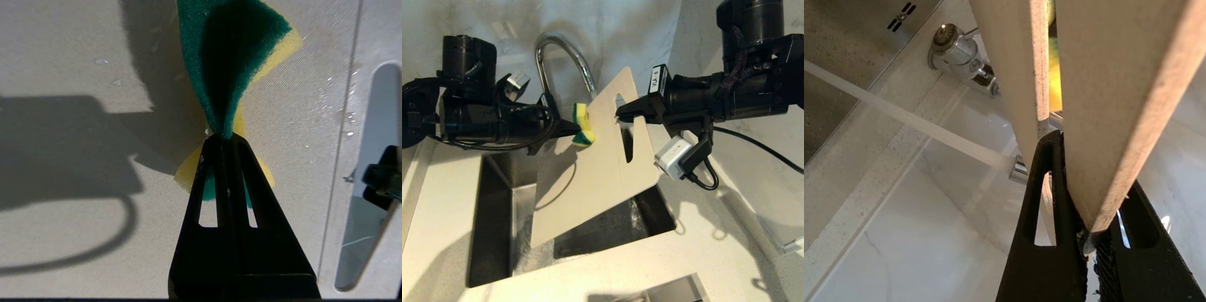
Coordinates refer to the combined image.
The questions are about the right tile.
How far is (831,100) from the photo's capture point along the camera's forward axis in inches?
18.36

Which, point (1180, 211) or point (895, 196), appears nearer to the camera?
point (1180, 211)

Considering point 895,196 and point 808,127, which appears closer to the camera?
point 808,127

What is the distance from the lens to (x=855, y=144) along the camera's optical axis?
1.564 feet

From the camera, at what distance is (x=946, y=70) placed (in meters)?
0.525

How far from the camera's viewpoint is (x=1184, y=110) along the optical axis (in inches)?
19.62

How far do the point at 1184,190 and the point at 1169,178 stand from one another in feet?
0.088

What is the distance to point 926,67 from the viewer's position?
20.31 inches

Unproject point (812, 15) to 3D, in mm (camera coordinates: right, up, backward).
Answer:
(-262, 186, -500)

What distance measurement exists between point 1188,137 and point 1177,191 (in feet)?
0.282

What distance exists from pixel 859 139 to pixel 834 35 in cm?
14.7

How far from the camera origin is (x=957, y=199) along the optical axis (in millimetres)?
509

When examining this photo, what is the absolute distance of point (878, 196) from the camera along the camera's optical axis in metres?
0.520

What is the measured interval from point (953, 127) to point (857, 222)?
0.193 metres

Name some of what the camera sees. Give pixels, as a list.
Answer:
- nozzle (1018,170)

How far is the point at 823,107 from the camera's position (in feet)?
1.524

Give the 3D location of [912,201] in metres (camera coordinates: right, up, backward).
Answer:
(-0.133, -0.073, -0.516)
